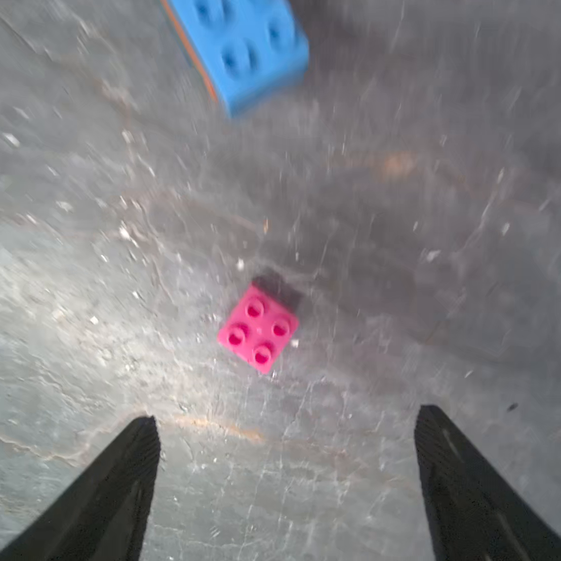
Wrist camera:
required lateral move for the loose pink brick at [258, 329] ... left
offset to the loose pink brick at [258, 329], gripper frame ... 0.5 inches to the left; 1.0 inches down; 3.1 inches forward
